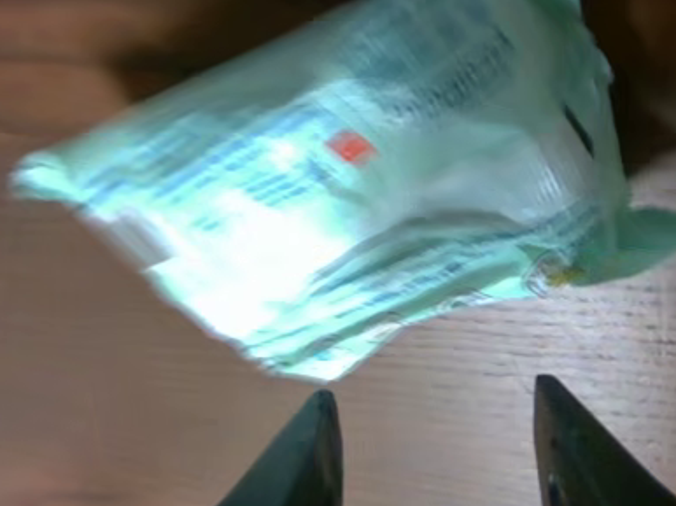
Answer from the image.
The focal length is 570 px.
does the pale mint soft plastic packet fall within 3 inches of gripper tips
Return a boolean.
True
